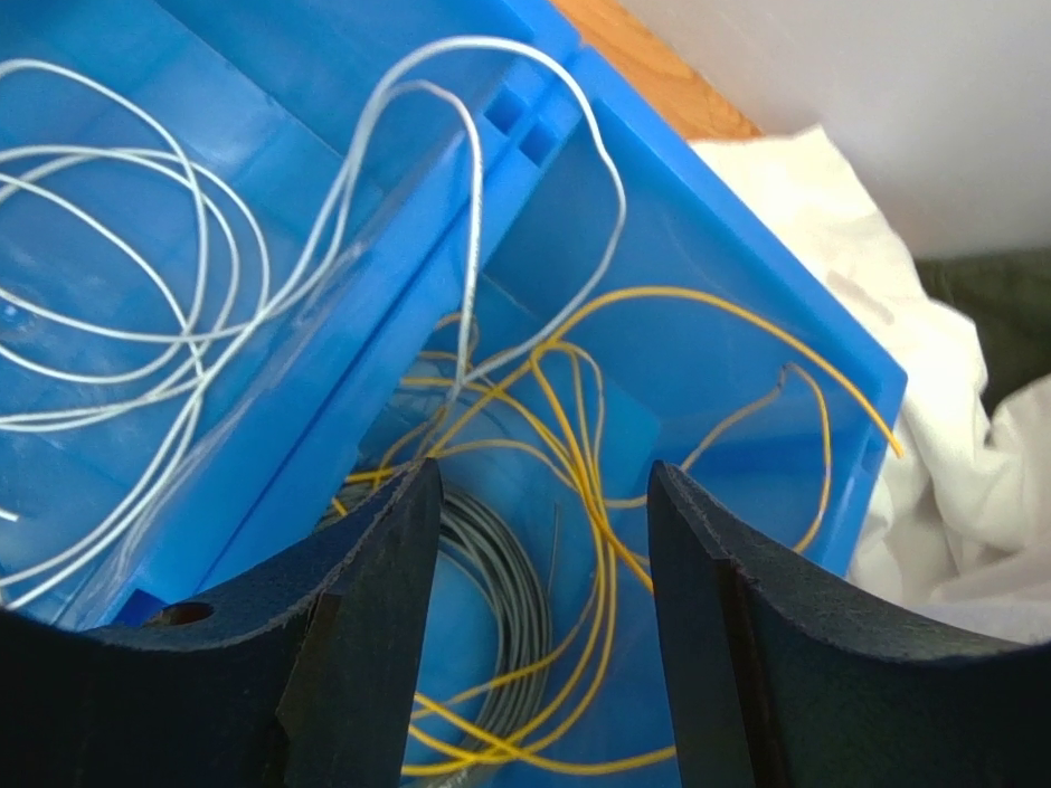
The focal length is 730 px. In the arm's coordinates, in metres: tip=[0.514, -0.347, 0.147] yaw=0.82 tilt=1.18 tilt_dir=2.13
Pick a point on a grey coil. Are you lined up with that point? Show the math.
Grey coil: pixel (483, 549)
Spot straight below the gripper: (357, 513)
Offset right in the image ~ 0.047 m
Offset up in the image ~ -0.011 m
Image right, in the arm's axes = (cos(yaw), sin(yaw)) = (cos(0.82), sin(0.82)) = (0.682, 0.731)
Image up, in the arm's axes = (-sin(yaw), cos(yaw)) = (-0.731, 0.682)
Move = offset right * image right + offset up * image up = 0.047 * (0.682, 0.731) + (-0.011) * (-0.731, 0.682) = (0.040, 0.027) m
Goal = tip + move = (0.514, -0.347) + (0.040, 0.027) = (0.554, -0.320) m
Length of the move = sqrt(0.040**2 + 0.027**2) = 0.048 m
Lined up (within 0.02 m)? 0.048 >= 0.02, so no
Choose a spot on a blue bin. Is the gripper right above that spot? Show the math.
Blue bin: pixel (249, 59)
Spot straight below the gripper: (357, 513)
Offset right in the image ~ -0.052 m
Offset up in the image ~ 0.153 m
Image right, in the arm's axes = (cos(yaw), sin(yaw)) = (cos(0.82), sin(0.82)) = (0.682, 0.731)
Image up, in the arm's axes = (-sin(yaw), cos(yaw)) = (-0.731, 0.682)
Move = offset right * image right + offset up * image up = -0.052 * (0.682, 0.731) + 0.153 * (-0.731, 0.682) = (-0.147, 0.066) m
Goal = tip + move = (0.514, -0.347) + (-0.147, 0.066) = (0.367, -0.281) m
Length of the move = sqrt((-0.147)**2 + 0.066**2) = 0.161 m
Lined up (within 0.02 m)? 0.161 >= 0.02, so no
